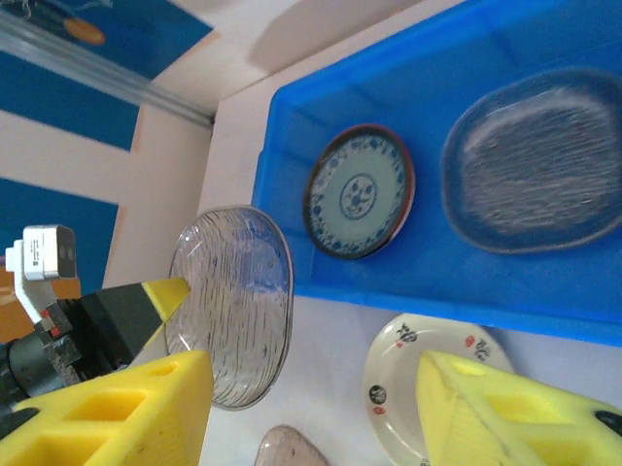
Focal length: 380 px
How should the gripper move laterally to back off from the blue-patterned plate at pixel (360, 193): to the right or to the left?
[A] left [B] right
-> A
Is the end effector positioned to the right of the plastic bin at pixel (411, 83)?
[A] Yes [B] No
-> B
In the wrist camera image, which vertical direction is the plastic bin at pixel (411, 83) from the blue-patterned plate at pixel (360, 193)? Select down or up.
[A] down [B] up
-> B
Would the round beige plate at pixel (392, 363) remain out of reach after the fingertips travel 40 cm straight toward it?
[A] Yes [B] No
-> B
